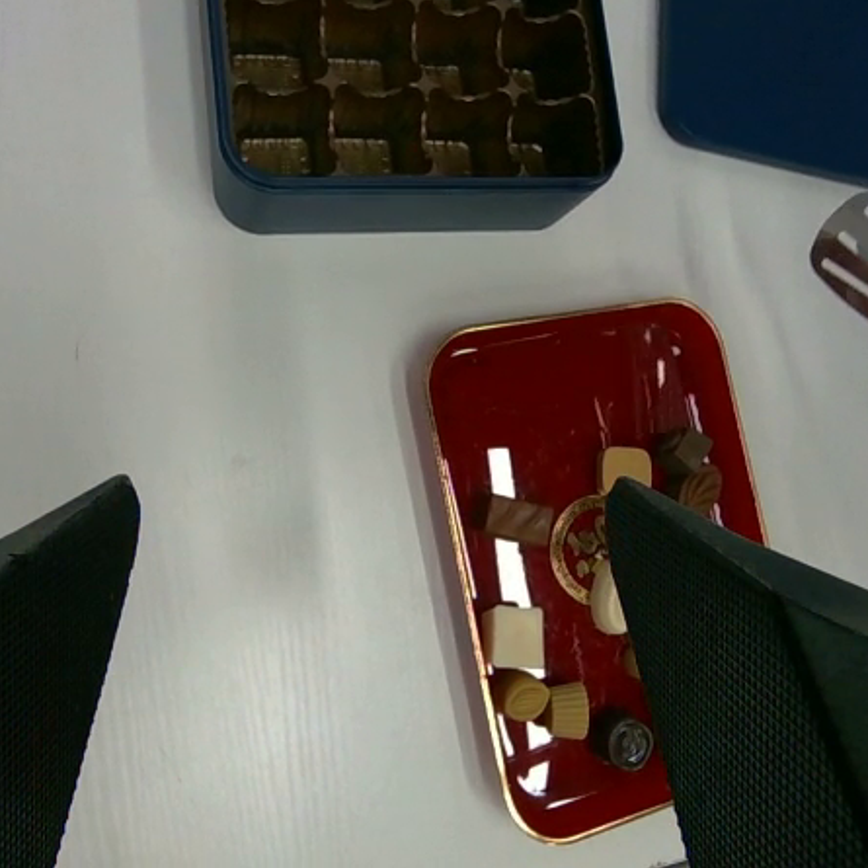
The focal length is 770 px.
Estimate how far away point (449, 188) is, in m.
0.331
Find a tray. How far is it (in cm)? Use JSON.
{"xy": [790, 32], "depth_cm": 46.3}
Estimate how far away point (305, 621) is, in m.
0.342
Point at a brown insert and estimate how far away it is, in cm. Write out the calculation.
Position in the image: (367, 39)
Endpoints: (326, 42), (410, 42)
Size in pixels = 410 - 326 = 84 px
Physical size ≈ 4.0 cm
Depth = focal length * physical size / size in pixels = 770 * 4.0 / 84 = 36.7 cm
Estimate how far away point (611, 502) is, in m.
0.149
